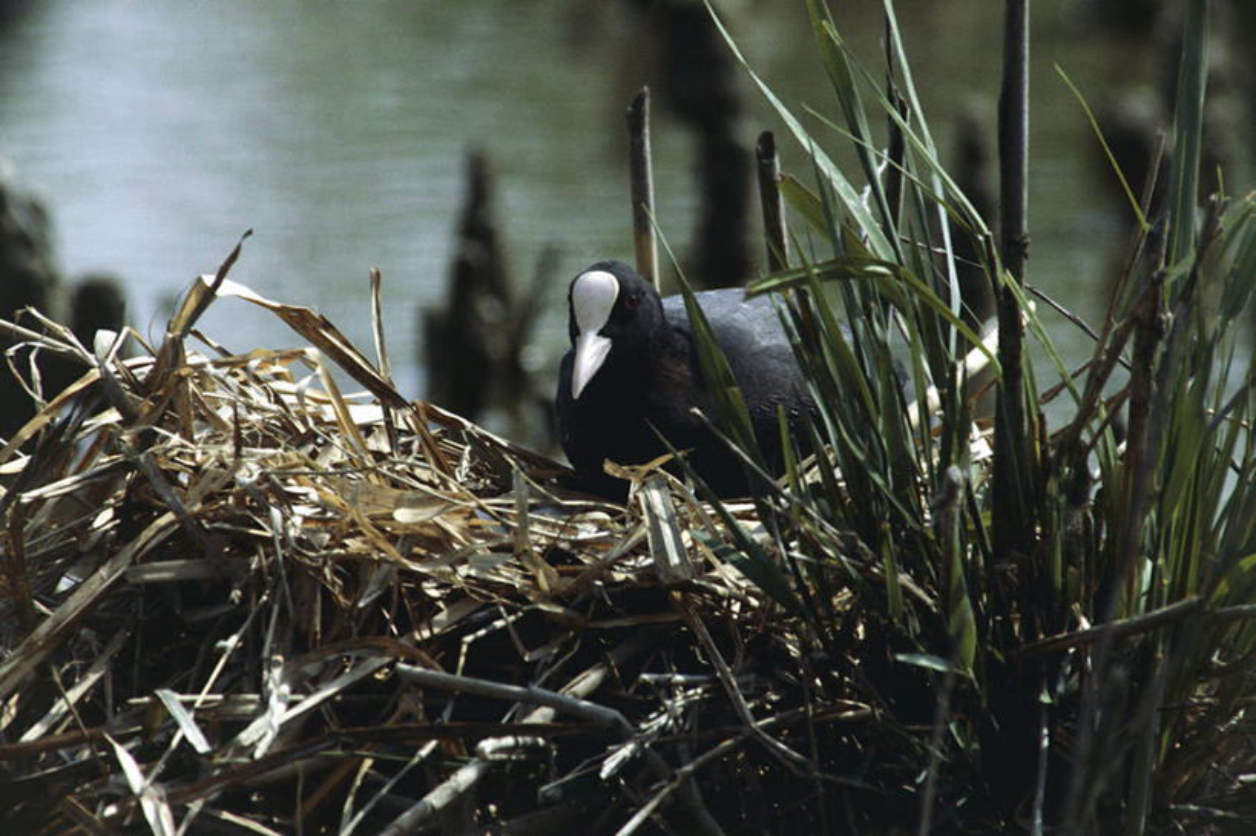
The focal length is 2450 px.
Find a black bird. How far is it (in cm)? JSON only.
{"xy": [666, 378], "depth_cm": 187.5}
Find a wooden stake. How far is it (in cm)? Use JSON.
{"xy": [643, 186], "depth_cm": 189.4}
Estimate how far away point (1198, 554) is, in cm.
142.9
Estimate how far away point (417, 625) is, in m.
1.542
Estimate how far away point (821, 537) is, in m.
1.450
